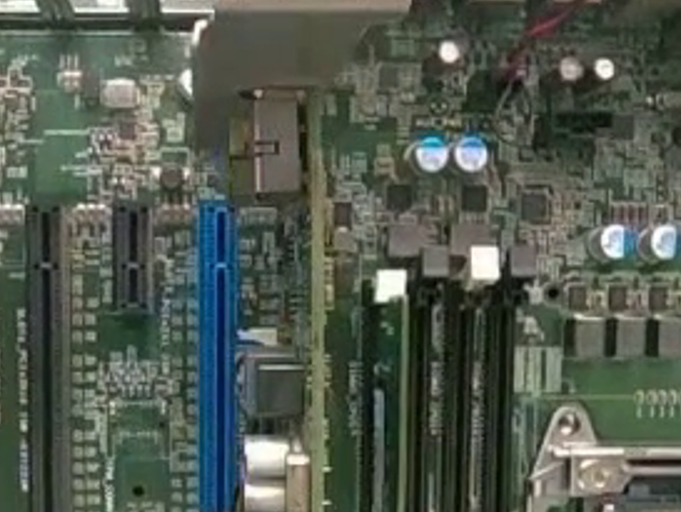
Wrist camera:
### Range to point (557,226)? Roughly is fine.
25 cm

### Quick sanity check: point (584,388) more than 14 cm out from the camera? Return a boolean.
true

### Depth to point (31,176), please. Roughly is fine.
23 cm

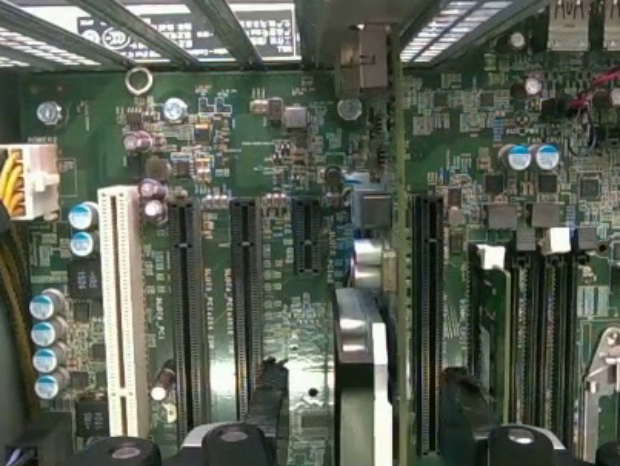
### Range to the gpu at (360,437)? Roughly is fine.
13 cm

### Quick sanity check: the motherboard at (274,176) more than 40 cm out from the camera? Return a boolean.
false

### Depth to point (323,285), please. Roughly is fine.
21 cm

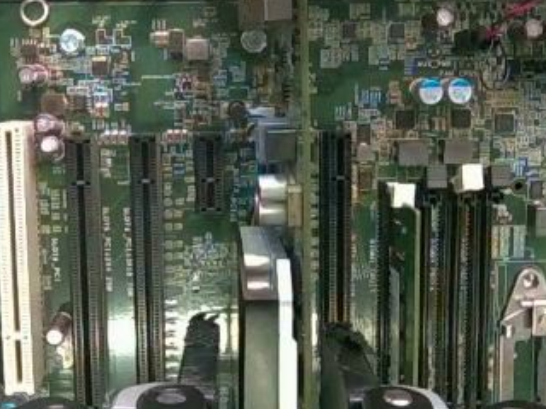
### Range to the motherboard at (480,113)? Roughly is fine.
22 cm

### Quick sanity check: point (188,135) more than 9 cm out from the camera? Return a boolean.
true

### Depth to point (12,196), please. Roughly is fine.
20 cm

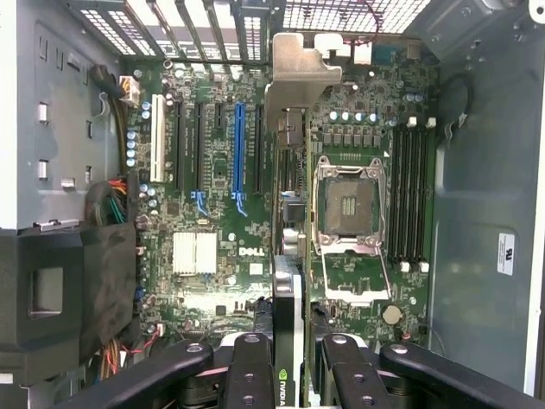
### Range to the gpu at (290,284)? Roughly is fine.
14 cm

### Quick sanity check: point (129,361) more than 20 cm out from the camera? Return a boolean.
true

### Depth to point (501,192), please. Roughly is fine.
26 cm

